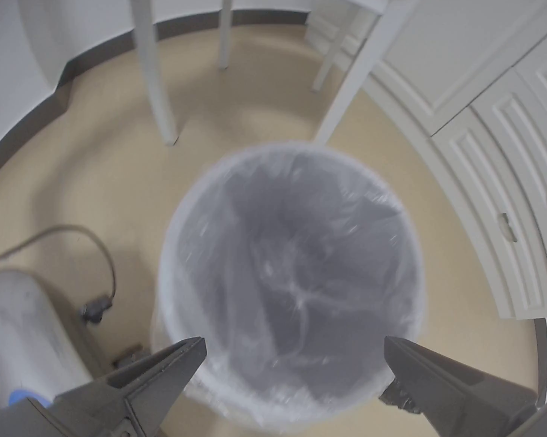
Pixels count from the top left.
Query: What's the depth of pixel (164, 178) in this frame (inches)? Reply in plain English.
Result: Looking through the camera, pixel (164, 178) is about 16.0 inches away.
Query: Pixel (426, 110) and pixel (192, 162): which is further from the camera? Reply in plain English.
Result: When pixel (426, 110) and pixel (192, 162) are compared by camera distance, the farther is pixel (426, 110).
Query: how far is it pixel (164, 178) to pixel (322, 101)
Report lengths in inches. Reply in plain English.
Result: Between pixel (164, 178) and pixel (322, 101), the distance is 21.1 inches.
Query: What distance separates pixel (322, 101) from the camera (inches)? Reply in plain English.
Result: From where the picture was taken, pixel (322, 101) is about 23.6 inches away.
